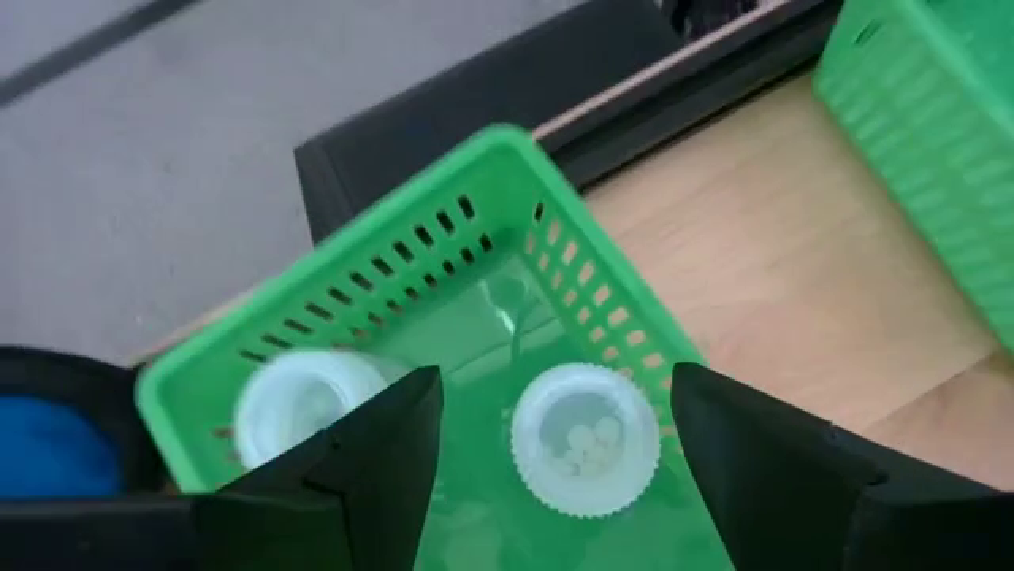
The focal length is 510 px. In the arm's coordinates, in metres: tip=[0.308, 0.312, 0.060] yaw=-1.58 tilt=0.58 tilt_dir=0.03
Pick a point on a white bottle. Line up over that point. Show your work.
White bottle: at (585, 440)
Going straight down, the gripper lands at: (558, 380)
Error right in the picture: about 0.006 m
Error up in the picture: about -0.012 m
Picture right, in the arm's axes = (cos(yaw), sin(yaw)) = (cos(-1.58), sin(-1.58)) = (-0.009, -1.000)
Picture up, in the arm's axes = (-sin(yaw), cos(yaw)) = (1.000, -0.009)
Move = error right * picture right + error up * picture up = 0.006 * (-0.009, -1.000) + (-0.012) * (1.000, -0.009) = (-0.012, -0.006) m
Goal = tip + move = (0.308, 0.312) + (-0.012, -0.006) = (0.296, 0.306) m
Length of the move = sqrt((-0.012)^2 + (-0.006)^2) = 0.013 m
Lined up before moving (within 0.02 m)? 0.013 < 0.02, so yes
